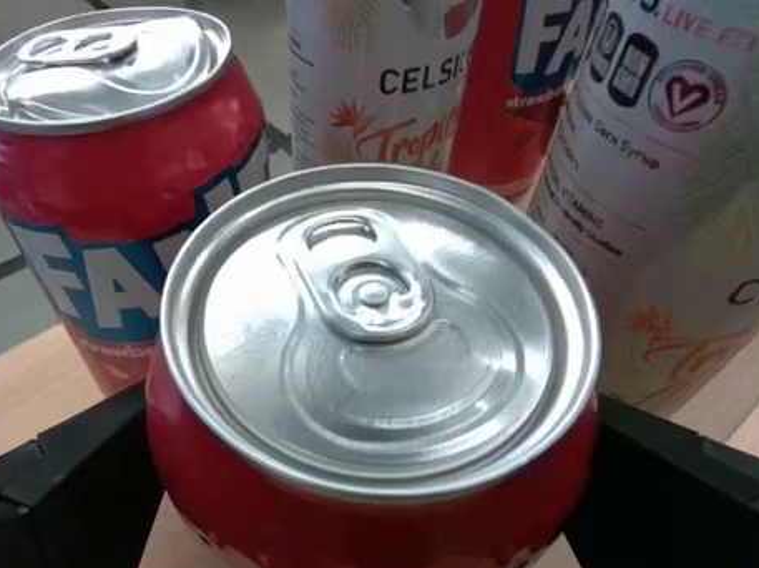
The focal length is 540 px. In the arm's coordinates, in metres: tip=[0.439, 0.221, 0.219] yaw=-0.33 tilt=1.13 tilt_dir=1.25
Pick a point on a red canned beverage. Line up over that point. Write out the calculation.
Red canned beverage: at (374, 332)
Spot straight below the gripper: (354, 397)
Gap right in the image ≈ -0.001 m
Gap up in the image ≈ -0.019 m (measured parallel to the ground, though from here the point appears above the landing spot)
Image right, in the arm's axes = (cos(yaw), sin(yaw)) = (cos(-0.33), sin(-0.33)) = (0.946, -0.324)
Image up, in the arm's axes = (-sin(yaw), cos(yaw)) = (0.324, 0.946)
Move = gap right × image right + gap up × image up = -0.001 × (0.946, -0.324) + (-0.019) × (0.324, 0.946) = (-0.007, -0.018) m
Goal = tip + move = (0.439, 0.221) + (-0.007, -0.018) = (0.432, 0.203) m
Distance to move = √((-0.007)² + (-0.018)²) = 0.019 m
Lined up before moving (within 0.02 m)? 0.019 < 0.02, so yes
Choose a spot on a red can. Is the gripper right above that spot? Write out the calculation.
Red can: at (103, 150)
Spot straight below the gripper: (354, 397)
Gap right in the image ≈ -0.046 m
Gap up in the image ≈ 0.027 m
Image right, in the arm's axes = (cos(yaw), sin(yaw)) = (cos(-0.33), sin(-0.33)) = (0.946, -0.324)
Image up, in the arm's axes = (-sin(yaw), cos(yaw)) = (0.324, 0.946)
Move = gap right × image right + gap up × image up = -0.046 × (0.946, -0.324) + 0.027 × (0.324, 0.946) = (-0.035, 0.040) m
Goal = tip + move = (0.439, 0.221) + (-0.035, 0.040) = (0.404, 0.261) m
Distance to move = √((-0.035)² + 0.040²) = 0.053 m
Lined up (within 0.02 m)? 0.053 ≥ 0.02, so no
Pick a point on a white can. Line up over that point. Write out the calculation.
White can: at (382, 83)
Spot straight below the gripper: (354, 397)
Gap right in the image ≈ 0.012 m
Gap up in the image ≈ 0.085 m
Image right, in the arm's axes = (cos(yaw), sin(yaw)) = (cos(-0.33), sin(-0.33)) = (0.946, -0.324)
Image up, in the arm's axes = (-sin(yaw), cos(yaw)) = (0.324, 0.946)
Move = gap right × image right + gap up × image up = 0.012 × (0.946, -0.324) + 0.085 × (0.324, 0.946) = (0.039, 0.077) m
Goal = tip + move = (0.439, 0.221) + (0.039, 0.077) = (0.478, 0.298) m
Distance to move = √(0.039² + 0.077²) = 0.086 m
Lined up before moving (within 0.02 m)? 0.086 ≥ 0.02, so no
